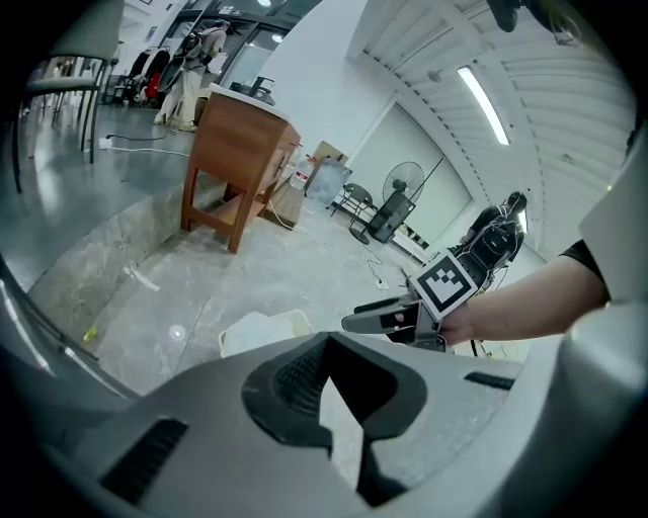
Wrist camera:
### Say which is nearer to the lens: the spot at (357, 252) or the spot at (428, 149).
spot at (357, 252)

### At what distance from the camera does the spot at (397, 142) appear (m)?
2.57

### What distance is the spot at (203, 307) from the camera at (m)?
0.54

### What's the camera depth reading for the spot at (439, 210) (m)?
3.53

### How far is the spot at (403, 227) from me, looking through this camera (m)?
3.78

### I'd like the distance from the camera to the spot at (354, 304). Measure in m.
1.16

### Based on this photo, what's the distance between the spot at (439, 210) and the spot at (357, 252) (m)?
3.32

